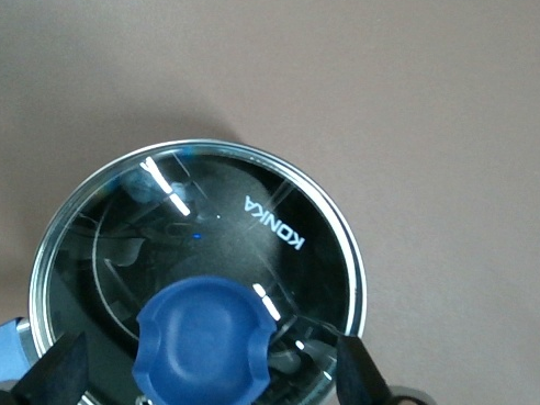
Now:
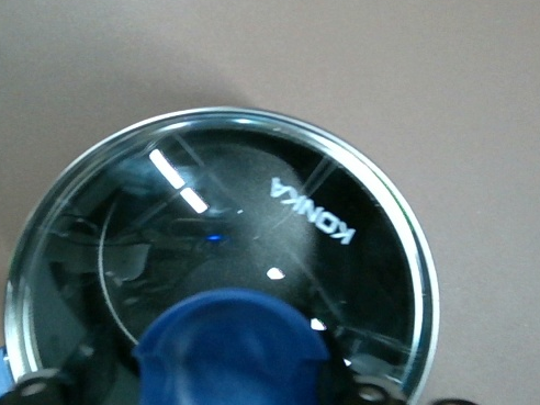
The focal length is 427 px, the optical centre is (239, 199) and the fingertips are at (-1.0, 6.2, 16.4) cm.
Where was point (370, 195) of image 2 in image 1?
[320, 213]
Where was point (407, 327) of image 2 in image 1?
[342, 317]
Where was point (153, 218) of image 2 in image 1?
[148, 219]
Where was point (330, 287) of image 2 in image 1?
[286, 281]
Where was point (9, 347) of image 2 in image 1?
[31, 315]
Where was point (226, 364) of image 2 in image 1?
[203, 331]
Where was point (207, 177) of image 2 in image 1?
[196, 192]
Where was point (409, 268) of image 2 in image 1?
[347, 271]
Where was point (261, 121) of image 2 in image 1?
[241, 152]
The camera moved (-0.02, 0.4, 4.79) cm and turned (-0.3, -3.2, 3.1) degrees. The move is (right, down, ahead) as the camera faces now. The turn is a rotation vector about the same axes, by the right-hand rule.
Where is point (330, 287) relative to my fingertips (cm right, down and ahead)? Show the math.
In image 1: (286, 281)
Lens distortion: small, but the point shifts too little to triangulate reliably
Depth ≈ 18.0 cm
Right of the camera = (x − centre x) × depth ÷ focal length = (330 − 239) × 18.0 ÷ 427 = 3.8 cm
Down from the camera = (y − centre y) × depth ÷ focal length = (287 − 199) × 18.0 ÷ 427 = 3.7 cm
Offset = (right, down, depth) − fingertips = (3.8, 3.7, 18.0) − (-1.0, 6.2, 16.4) = (4.8, -2.5, 1.6) cm
Between the fingers? no
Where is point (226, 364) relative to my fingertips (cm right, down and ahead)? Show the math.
In image 1: (203, 331)
Lens distortion: small
Without the rotation = (203, 331) rotated by (0.3, 3.2, -3.1) degrees = (234, 329)
Shift in y = 329 − 364 = -35 px
Pixels from centre = 329 − 199 = 130 px
Depth = (focal length × move down − pixels from centre × move ahead) ÷ shift = (427 × 0.4 − 130 × 4.79) ÷ (-35) = (170.8 − 622.7) ÷ (-35) = -451.9 ÷ (-35) = 12.9 cm
Right of the camera = (x − centre x) × depth ÷ focal length = (226 − 239) × 12.9 ÷ 427 = -0.4 cm
Down from the camera = (y − centre y) × depth ÷ focal length = (364 − 199) × 12.9 ÷ 427 = 5.0 cm
Offset = (right, down, depth) − fingertips = (-0.4, 5.0, 12.9) − (-1.0, 6.2, 16.4) = (0.6, -1.2, -3.5) cm
Between the fingers? maybe
